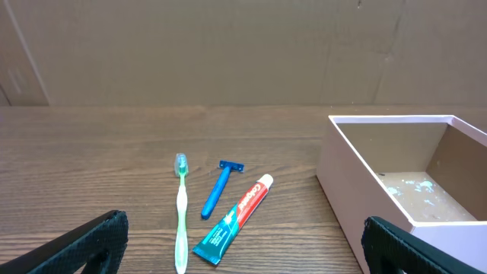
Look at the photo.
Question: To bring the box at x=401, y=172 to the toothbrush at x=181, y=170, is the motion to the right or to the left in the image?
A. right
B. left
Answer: B

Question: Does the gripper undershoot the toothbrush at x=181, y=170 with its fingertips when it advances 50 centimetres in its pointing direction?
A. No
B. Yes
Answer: A

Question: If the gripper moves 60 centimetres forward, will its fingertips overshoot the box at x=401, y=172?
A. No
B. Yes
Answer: B

